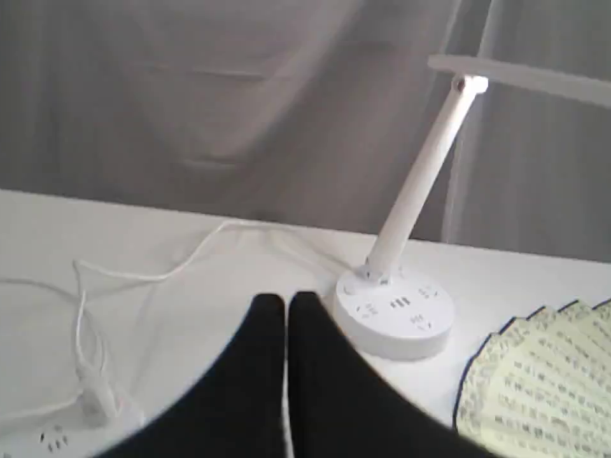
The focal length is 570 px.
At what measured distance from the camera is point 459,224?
1.693m

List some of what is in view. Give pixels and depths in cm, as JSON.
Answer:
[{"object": "lamp", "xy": [394, 312], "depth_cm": 68.1}, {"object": "white power strip", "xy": [58, 439], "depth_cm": 47.7}]

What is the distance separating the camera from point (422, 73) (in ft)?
4.957

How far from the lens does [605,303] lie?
802mm

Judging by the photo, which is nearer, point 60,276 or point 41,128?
point 60,276

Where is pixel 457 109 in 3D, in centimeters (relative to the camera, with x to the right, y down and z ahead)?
(14.8, -11.7, 56.1)

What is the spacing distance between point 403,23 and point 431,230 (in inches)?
23.48

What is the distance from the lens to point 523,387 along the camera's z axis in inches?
25.27

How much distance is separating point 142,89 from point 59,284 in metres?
0.989

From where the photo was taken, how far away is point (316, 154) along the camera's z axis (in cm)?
162.5

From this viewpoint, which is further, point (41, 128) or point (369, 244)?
point (41, 128)

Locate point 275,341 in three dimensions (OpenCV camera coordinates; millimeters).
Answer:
(-5, 18, 95)

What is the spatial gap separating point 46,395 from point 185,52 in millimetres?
1154

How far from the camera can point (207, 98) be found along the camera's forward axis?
5.138ft

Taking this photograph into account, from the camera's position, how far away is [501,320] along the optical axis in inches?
29.38

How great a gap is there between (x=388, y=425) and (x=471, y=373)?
619 millimetres

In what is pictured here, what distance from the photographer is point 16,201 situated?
0.842m

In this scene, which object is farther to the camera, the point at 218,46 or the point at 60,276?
the point at 218,46
